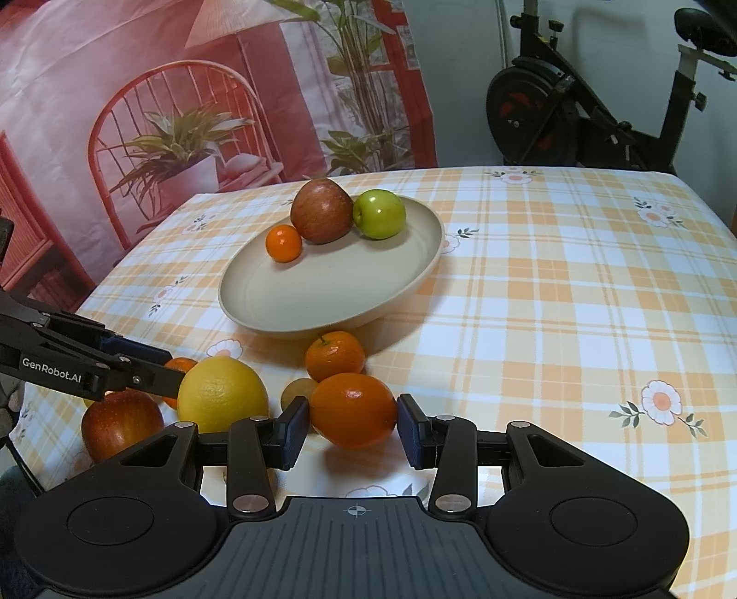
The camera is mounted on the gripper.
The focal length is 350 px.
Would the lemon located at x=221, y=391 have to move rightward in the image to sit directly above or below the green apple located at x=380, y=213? yes
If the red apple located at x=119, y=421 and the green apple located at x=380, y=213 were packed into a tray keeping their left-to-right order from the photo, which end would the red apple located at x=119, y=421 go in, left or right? left
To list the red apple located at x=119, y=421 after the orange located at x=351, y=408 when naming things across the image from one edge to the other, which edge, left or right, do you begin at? right
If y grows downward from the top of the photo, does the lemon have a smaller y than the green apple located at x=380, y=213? no
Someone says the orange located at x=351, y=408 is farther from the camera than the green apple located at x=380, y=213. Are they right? no
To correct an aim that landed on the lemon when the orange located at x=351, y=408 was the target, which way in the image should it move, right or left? right
